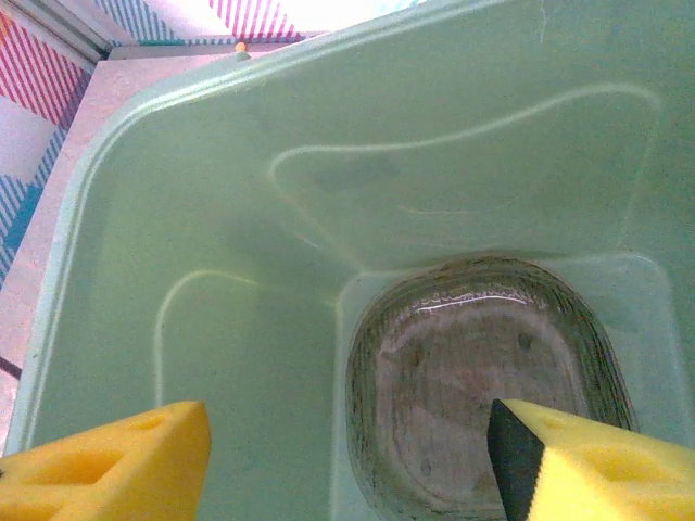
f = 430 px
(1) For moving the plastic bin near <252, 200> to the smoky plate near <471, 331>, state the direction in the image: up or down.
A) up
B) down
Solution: B
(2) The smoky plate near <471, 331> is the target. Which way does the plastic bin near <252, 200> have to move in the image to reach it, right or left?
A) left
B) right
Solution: B
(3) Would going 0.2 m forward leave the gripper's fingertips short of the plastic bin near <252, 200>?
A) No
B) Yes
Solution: A
